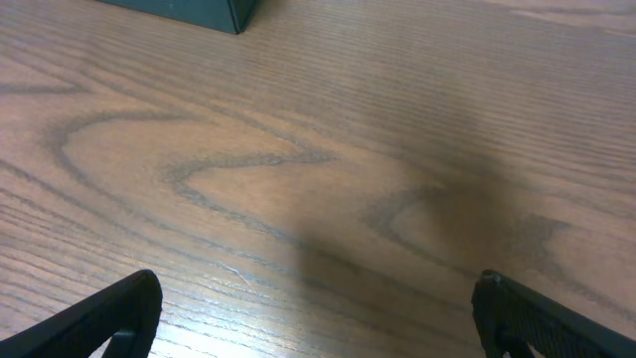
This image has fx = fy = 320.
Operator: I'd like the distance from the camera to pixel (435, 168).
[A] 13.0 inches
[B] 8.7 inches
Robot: B
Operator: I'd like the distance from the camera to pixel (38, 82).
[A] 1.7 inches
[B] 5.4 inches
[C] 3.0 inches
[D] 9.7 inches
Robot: D
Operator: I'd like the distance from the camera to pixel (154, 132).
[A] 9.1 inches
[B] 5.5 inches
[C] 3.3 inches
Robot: A
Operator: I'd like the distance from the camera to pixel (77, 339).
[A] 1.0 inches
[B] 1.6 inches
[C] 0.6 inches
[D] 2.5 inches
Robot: D
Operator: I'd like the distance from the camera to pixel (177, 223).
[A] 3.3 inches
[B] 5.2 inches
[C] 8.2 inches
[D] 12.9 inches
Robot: C
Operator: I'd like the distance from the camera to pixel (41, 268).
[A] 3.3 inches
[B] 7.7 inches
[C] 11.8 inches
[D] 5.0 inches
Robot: B
